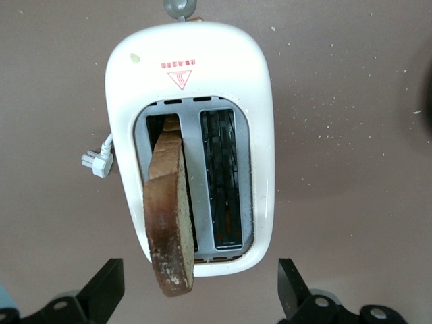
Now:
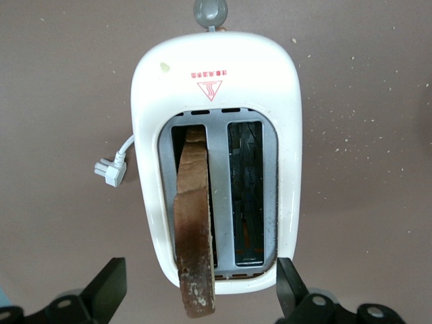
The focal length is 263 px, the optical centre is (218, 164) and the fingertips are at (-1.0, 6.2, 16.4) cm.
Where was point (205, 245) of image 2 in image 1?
[173, 227]
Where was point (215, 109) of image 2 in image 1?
[187, 97]
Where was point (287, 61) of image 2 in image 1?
[255, 50]
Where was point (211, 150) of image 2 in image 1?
[185, 138]
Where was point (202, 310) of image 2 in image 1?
[176, 288]
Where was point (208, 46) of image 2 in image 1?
[176, 37]
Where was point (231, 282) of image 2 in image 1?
[211, 265]
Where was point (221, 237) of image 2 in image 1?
[200, 222]
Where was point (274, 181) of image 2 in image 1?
[247, 166]
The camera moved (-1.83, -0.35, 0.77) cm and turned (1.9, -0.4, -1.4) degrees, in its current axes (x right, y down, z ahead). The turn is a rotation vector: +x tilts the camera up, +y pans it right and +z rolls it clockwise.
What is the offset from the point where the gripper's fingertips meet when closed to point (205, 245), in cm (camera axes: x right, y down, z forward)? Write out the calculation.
Match in image 1: (173, 227)
Lens distortion: small
With the camera's turn undone = (173, 227) rotated by (-1.9, 0.4, 1.4) degrees = (173, 235)
Disparity in x = 173 - 205 = -32 px
Pixels from centre = 173 - 218 = -45 px
Depth = (focal length * move right - pixels from centre * move ahead) / disparity = (263 * (-1.83) - (-45) * 0.77) / (-32) = (-481.29 - (-34.65)) / (-32) = -446.64 / (-32) = 14.0 cm
Right of the camera = (x - centre x) * depth / focal length = (205 - 218) * 14.0 / 263 = -0.7 cm
Down from the camera = (y - centre y) * depth / focal length = (245 - 164) * 14.0 / 263 = 4.3 cm
From the fingertips = (right, down, depth) - fingertips = (-0.7, 4.3, 14.0) - (-1.0, 6.2, 16.4) = (0.3, -1.9, -2.4) cm
If I closed now, would that point be between the fingertips? no
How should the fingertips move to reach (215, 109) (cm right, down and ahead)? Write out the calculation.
Match in image 1: (187, 97)
Lens distortion: small
With the camera's turn undone = (187, 97) rotated by (-1.9, 0.4, 1.4) degrees = (191, 106)
Disparity in x = 191 - 215 = -24 px
Pixels from centre = 191 - 218 = -27 px
Depth = (focal length * move right - pixels from centre * move ahead) / disparity = (263 * (-1.83) - (-27) * 0.77) / (-24) = (-481.29 - (-20.79)) / (-24) = -460.5 / (-24) = 19.2 cm
Right of the camera = (x - centre x) * depth / focal length = (215 - 218) * 19.2 / 263 = -0.2 cm
Down from the camera = (y - centre y) * depth / focal length = (109 - 164) * 19.2 / 263 = -4.0 cm
From the fingertips = (right, down, depth) - fingertips = (-0.2, -4.0, 19.2) - (-1.0, 6.2, 16.4) = (0.8, -10.2, 2.8) cm
If I closed now, would that point be between the fingertips? no
